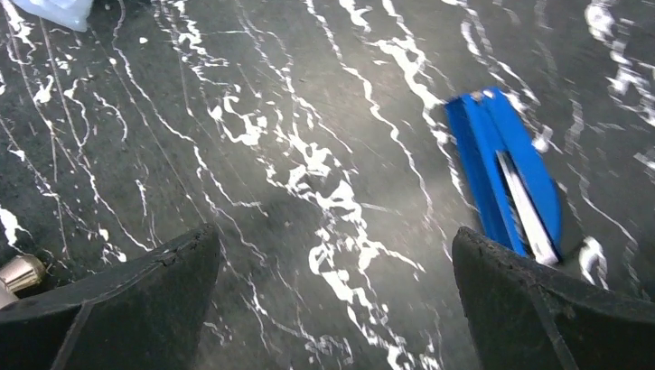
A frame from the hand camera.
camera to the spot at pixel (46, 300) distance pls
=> 0.081 m
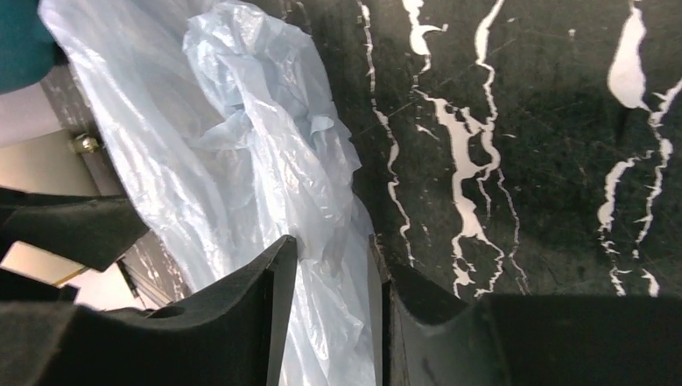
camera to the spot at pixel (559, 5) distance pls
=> 0.111 m
